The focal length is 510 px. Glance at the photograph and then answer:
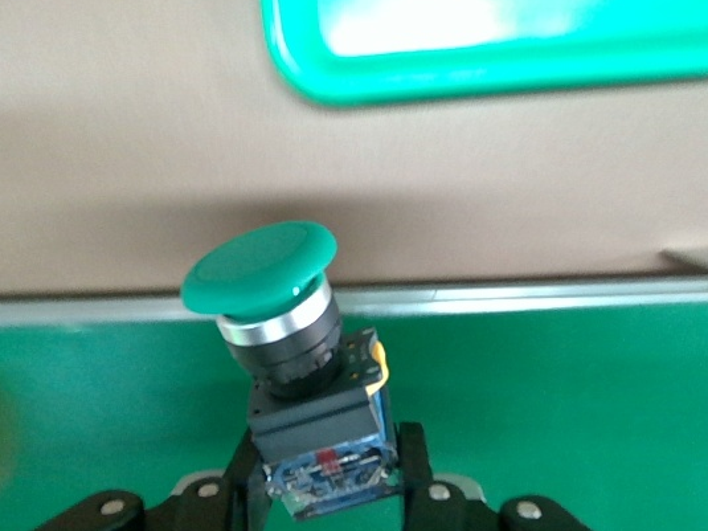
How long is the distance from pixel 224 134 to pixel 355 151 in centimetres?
6.2

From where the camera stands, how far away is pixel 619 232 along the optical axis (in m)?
0.250

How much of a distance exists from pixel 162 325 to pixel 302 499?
0.090 meters

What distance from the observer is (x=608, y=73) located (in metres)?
0.215

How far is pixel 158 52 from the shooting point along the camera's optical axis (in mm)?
234

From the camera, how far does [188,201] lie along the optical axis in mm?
251

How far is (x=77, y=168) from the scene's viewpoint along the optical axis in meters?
0.248

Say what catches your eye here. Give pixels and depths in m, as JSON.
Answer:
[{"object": "green-capped button", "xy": [293, 375], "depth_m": 0.123}]

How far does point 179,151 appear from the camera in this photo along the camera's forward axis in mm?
245

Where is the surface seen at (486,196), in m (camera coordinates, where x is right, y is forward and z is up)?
(0.065, 0.248, 0.034)

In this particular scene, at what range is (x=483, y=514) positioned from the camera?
0.115 m

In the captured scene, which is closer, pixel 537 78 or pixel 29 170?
pixel 537 78

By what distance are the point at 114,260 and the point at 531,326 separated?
0.200m

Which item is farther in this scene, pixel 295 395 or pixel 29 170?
pixel 29 170

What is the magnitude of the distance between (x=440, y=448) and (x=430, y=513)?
0.325ft

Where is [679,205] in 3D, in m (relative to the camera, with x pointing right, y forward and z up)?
(0.162, 0.246, 0.030)

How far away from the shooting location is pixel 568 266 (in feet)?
0.837

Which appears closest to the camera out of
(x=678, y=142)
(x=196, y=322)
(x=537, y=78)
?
(x=196, y=322)
